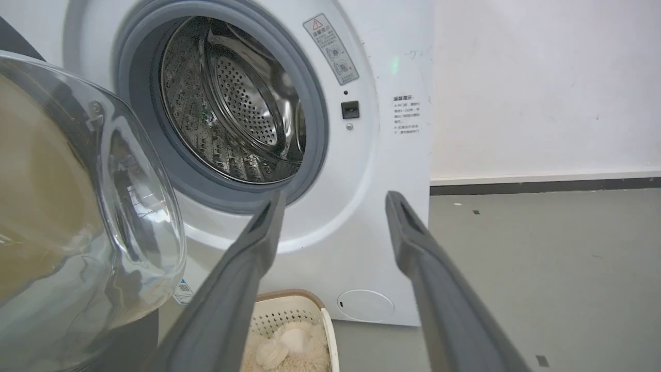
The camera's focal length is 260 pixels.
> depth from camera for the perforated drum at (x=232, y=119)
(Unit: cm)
Approx. 75.9 cm
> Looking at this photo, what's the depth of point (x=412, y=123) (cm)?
Approx. 30.1 cm
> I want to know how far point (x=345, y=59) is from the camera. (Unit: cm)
Approx. 29.6 cm
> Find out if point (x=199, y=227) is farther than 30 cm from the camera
Yes
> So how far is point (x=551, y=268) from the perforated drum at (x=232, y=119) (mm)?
Approx. 943 mm
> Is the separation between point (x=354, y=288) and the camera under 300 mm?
No
